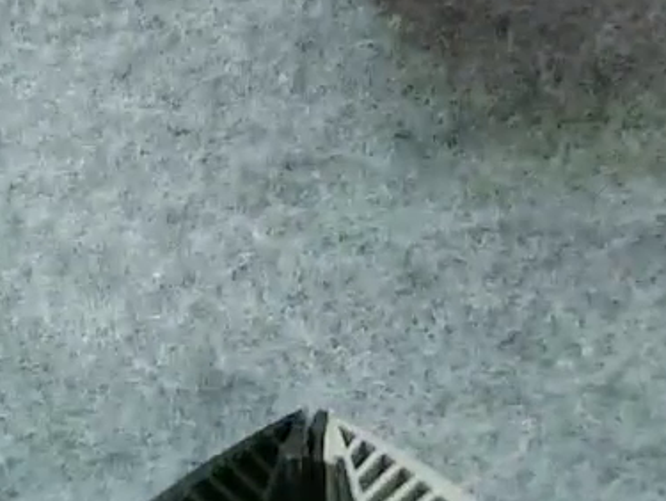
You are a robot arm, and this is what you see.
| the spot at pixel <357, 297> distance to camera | 14.4 centimeters. |
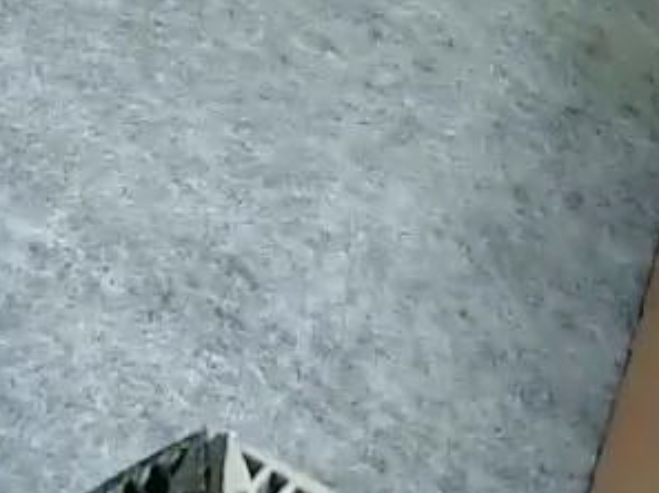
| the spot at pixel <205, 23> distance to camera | 22.8 centimeters. |
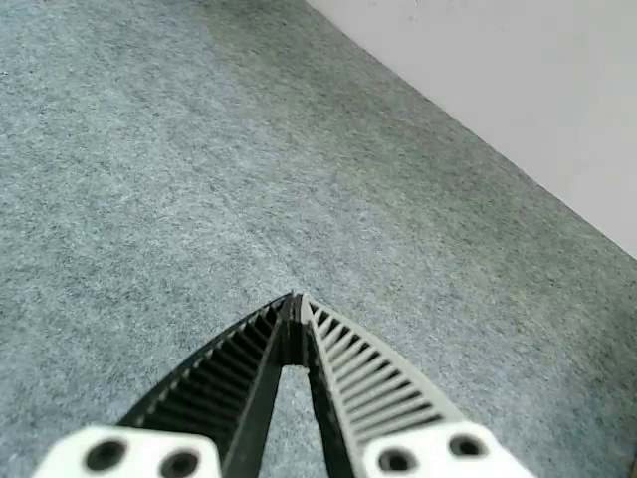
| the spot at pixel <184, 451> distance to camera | 7.2 centimeters. |
